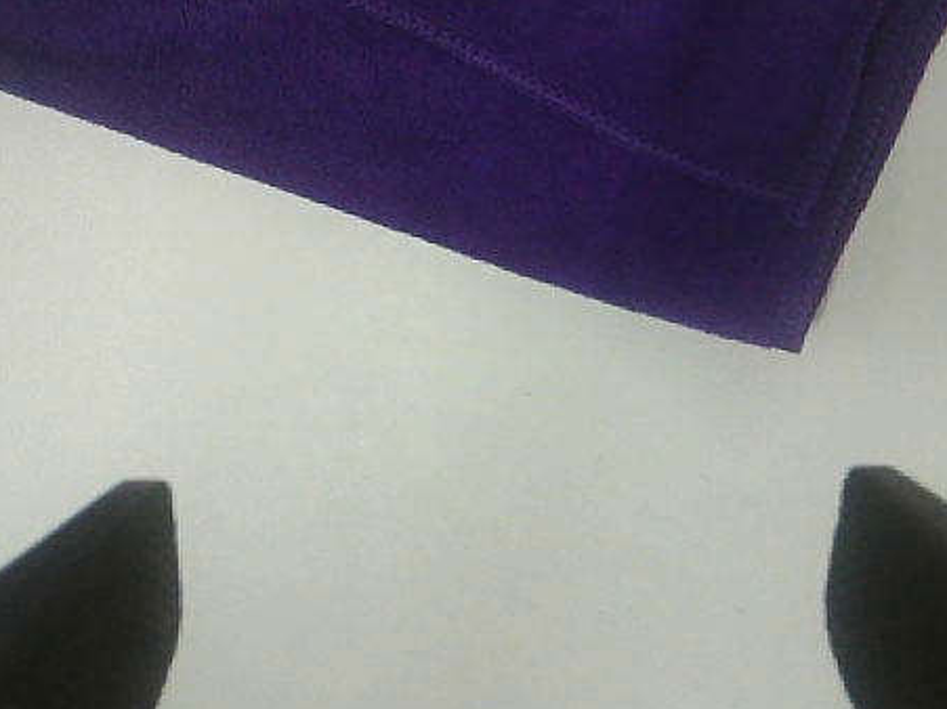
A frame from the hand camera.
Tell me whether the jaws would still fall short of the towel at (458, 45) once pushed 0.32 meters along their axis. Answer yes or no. No.
